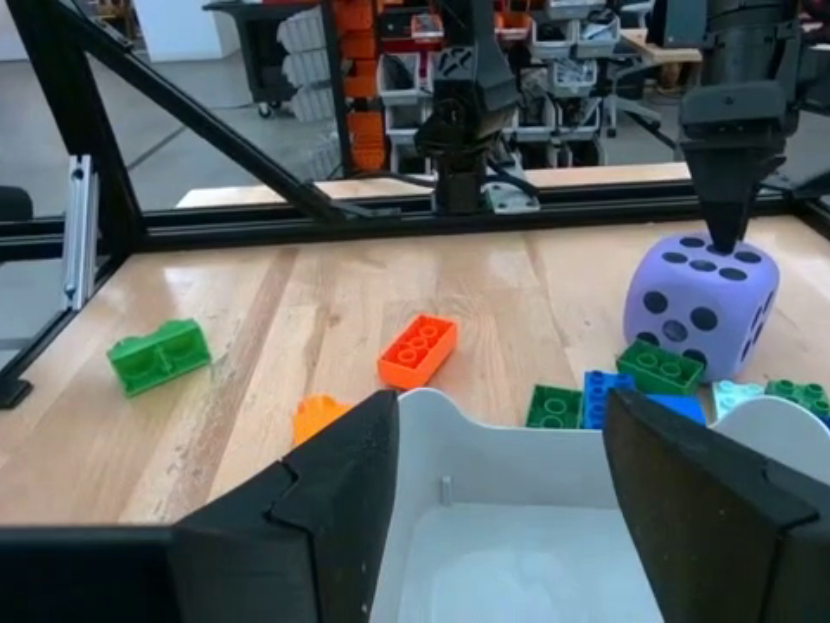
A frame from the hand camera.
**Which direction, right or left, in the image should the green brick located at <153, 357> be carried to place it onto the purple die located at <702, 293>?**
right

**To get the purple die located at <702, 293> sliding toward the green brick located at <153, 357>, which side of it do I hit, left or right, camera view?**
right

